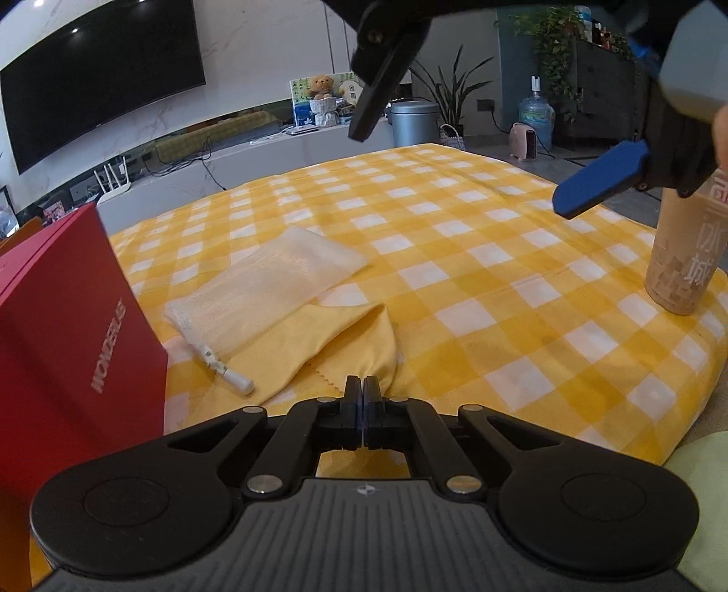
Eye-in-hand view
range to the spot at (346, 426) - 0.095 meters
range to the spot at (493, 207) - 0.314 meters
range to the spot at (243, 149) - 1.369 meters
range to the spot at (197, 147) - 1.446 meters
range to the spot at (497, 122) - 2.025 meters
